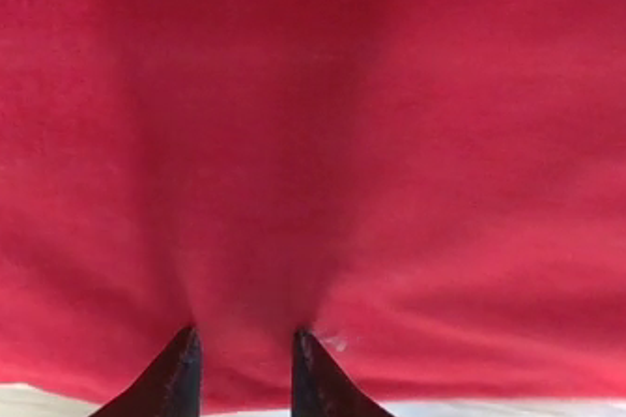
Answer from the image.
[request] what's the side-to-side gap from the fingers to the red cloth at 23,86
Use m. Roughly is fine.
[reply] left by 0.03
